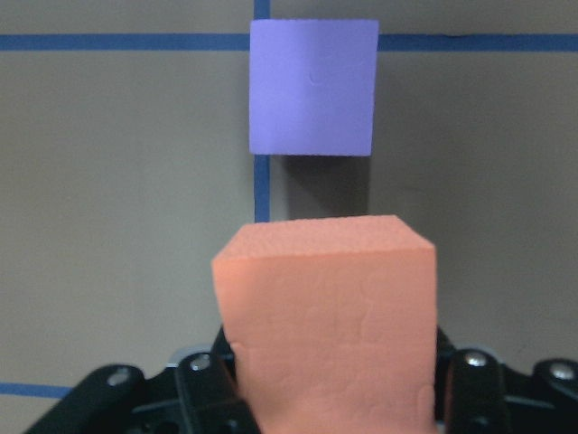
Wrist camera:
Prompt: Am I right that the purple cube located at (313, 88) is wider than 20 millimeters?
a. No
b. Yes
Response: b

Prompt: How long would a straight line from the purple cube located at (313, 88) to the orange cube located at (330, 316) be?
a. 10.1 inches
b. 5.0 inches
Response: b

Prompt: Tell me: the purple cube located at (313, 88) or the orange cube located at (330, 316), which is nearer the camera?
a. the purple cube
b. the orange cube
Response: b

